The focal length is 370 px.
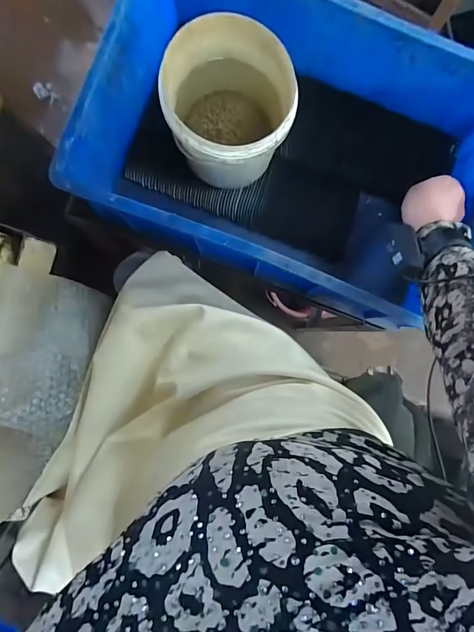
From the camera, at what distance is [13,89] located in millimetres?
1297

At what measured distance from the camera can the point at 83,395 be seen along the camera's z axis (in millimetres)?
511

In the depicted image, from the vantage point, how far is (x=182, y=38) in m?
0.446

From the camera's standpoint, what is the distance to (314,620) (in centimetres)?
13.8

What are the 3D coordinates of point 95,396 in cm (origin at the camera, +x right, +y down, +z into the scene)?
(-18.7, 10.9, 50.7)

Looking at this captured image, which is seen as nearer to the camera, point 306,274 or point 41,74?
point 306,274

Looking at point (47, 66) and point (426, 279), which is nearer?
point (426, 279)

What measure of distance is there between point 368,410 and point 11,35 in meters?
1.562

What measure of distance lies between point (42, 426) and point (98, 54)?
46.6 cm

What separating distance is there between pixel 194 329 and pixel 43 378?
211 mm

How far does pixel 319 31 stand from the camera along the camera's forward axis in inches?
20.13

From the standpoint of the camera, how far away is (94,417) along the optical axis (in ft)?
1.677

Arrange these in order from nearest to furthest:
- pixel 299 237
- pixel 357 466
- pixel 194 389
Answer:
1. pixel 357 466
2. pixel 194 389
3. pixel 299 237

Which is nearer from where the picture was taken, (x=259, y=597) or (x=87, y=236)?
(x=259, y=597)

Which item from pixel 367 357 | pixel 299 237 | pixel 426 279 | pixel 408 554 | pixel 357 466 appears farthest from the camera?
pixel 367 357

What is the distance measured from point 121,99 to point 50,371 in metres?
0.374

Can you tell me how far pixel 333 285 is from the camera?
451mm

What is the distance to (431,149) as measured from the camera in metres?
0.557

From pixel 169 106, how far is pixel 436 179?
35.1 cm

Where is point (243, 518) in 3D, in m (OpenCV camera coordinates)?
(0.004, 0.095, 0.169)

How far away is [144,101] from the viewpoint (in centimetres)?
57.6

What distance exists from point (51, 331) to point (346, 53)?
0.561 metres

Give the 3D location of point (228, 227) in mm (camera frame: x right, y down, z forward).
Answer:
(-11, -137, 595)
